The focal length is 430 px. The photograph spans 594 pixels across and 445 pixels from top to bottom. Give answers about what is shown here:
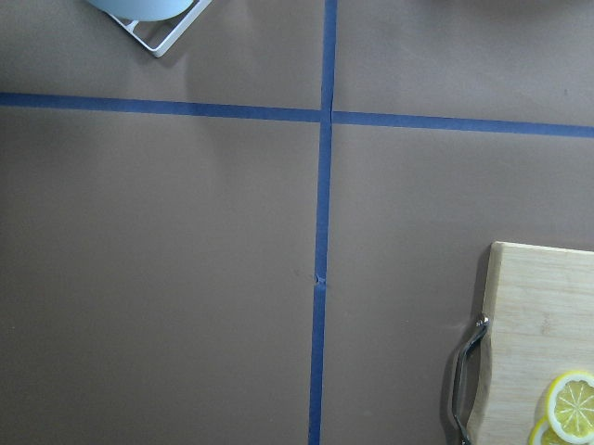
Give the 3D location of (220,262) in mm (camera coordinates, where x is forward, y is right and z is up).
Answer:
(346, -62, -30)

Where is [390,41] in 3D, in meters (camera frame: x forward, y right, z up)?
(0.351, 0.075, 0.150)

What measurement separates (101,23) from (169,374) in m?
0.278

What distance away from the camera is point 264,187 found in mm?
346

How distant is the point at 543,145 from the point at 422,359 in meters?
0.210

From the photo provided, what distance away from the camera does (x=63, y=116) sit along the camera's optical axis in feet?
1.079

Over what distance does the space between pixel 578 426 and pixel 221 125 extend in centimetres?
38.5

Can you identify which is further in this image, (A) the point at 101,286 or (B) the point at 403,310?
(B) the point at 403,310

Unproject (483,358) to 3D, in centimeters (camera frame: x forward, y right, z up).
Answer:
(36.3, 15.6, -11.2)

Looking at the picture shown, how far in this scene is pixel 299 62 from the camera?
1.131 ft

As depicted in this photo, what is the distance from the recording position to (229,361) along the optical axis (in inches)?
13.77

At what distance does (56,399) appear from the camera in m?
0.338

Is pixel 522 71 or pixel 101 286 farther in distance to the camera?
pixel 522 71

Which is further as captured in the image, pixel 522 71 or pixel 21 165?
pixel 522 71

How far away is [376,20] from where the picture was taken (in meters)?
0.349

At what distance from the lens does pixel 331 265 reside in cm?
35.5

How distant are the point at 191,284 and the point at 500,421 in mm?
278

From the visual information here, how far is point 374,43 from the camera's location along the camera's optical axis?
1.148 feet

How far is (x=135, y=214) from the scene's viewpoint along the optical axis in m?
0.338

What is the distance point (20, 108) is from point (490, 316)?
1.329 ft

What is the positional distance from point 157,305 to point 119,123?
0.475 ft
